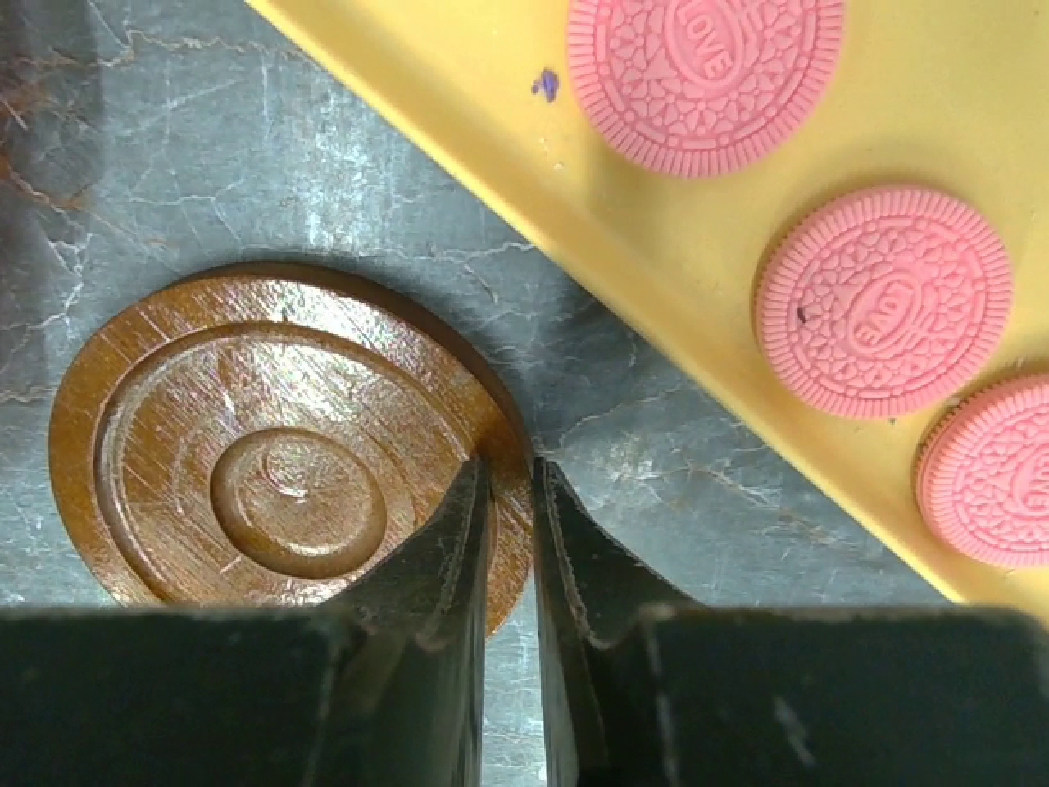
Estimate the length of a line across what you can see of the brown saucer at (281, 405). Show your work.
Real span ≈ 10.5 cm
Opposite edges: (50, 421), (528, 457)
Apparent span = √((528 − 50)² + (457 − 421)²) = 479 px
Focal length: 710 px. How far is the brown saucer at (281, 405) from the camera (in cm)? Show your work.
Distance = focal length × real span / apparent span = 710 × 10.5 / 479 = 15.6 cm
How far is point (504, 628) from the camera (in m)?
0.18
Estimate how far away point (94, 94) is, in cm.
13.2
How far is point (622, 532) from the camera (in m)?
0.17
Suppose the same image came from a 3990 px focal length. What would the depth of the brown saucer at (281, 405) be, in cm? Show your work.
Distance = focal length × real span / apparent span = 3990 × 10.5 / 479 = 87.5 cm
